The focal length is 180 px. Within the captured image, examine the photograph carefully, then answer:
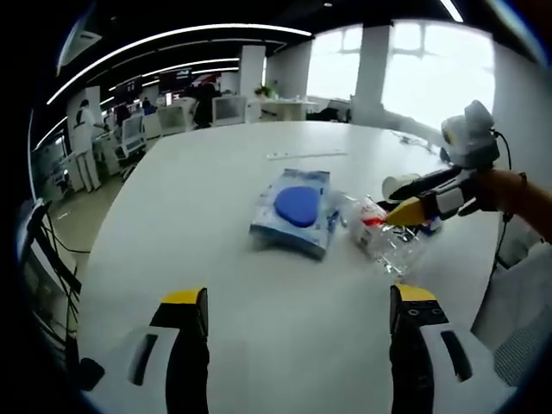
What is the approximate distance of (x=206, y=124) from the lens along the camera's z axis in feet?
6.579

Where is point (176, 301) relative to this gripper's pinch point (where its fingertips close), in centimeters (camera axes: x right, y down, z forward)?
(-6.1, -0.1, -4.8)

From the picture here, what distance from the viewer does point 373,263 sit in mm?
231

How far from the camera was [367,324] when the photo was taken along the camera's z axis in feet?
0.526

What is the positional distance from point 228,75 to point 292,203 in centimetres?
641.0

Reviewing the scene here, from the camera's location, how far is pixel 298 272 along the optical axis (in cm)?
21.5

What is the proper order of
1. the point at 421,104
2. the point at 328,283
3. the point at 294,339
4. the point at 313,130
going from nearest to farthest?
the point at 294,339, the point at 328,283, the point at 313,130, the point at 421,104

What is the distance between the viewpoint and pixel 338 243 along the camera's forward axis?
0.259 m

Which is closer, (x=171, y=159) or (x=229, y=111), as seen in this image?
(x=171, y=159)

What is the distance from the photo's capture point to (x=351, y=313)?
0.566 feet

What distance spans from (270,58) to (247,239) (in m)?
6.878

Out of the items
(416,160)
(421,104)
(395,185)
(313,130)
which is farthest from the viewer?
(421,104)

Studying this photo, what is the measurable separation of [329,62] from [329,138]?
375.1cm

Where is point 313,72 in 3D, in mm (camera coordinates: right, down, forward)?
(490, -3397, 3540)

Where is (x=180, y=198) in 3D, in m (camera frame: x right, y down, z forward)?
(-0.227, -0.025, 0.318)

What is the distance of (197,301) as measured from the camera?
0.083m

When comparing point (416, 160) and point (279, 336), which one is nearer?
point (279, 336)

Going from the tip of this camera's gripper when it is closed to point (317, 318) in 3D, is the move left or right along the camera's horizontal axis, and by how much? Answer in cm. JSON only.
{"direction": "right", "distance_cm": 2.8}

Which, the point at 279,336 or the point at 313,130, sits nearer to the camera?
the point at 279,336

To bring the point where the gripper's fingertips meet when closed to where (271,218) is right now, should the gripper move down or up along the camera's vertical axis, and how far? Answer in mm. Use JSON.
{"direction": "up", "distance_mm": 40}

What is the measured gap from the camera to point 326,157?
547 millimetres

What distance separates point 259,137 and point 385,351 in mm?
744

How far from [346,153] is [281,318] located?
56.7cm

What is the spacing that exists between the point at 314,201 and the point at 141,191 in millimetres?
413

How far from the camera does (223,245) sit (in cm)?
23.9

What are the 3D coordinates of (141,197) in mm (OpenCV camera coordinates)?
(-346, -31, 311)

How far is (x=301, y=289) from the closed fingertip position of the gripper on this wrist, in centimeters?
8.3
